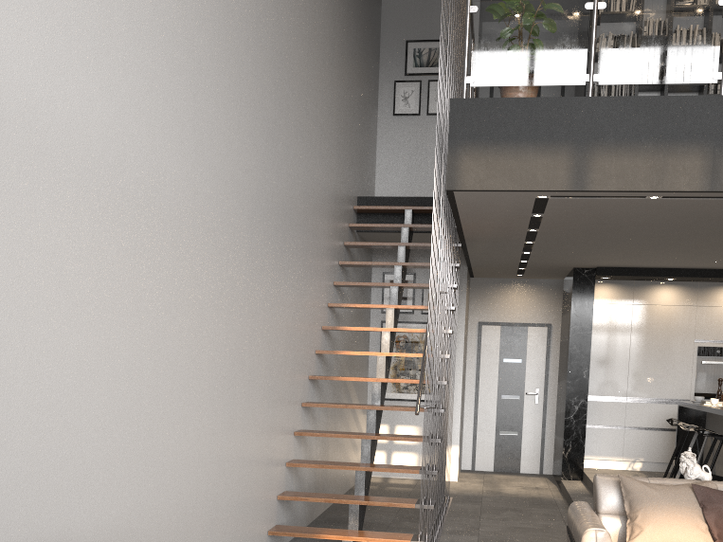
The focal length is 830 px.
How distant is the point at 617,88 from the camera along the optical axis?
9.92 meters

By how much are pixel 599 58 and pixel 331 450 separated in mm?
4273

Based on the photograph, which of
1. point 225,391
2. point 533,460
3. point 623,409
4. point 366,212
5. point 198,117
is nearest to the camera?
point 198,117

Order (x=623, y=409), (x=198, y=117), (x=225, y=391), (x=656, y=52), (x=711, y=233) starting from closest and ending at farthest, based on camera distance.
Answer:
1. (x=198, y=117)
2. (x=225, y=391)
3. (x=656, y=52)
4. (x=711, y=233)
5. (x=623, y=409)

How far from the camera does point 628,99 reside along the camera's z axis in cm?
571

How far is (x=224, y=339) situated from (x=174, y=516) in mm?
1167

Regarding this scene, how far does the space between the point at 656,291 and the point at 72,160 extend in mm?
8326

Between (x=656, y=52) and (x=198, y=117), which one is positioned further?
(x=656, y=52)

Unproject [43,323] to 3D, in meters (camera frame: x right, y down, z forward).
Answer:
(-1.11, 0.18, 2.92)

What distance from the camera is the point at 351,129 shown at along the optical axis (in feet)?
29.3

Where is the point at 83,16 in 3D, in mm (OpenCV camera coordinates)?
(-1027, -919, 3324)

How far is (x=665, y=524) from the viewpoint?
461cm

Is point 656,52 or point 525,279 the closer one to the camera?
point 656,52

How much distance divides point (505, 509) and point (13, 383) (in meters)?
6.43

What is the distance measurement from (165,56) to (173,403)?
1612 mm

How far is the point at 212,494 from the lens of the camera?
4.62 metres

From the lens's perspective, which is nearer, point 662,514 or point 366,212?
point 662,514

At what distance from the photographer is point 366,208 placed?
9.09 m

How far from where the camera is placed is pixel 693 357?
9.94 m

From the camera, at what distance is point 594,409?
10044 mm

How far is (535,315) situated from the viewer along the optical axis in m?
11.3

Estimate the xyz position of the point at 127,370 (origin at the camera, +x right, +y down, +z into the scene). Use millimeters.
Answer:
(-1012, 424, 3575)

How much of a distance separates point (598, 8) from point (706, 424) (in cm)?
502
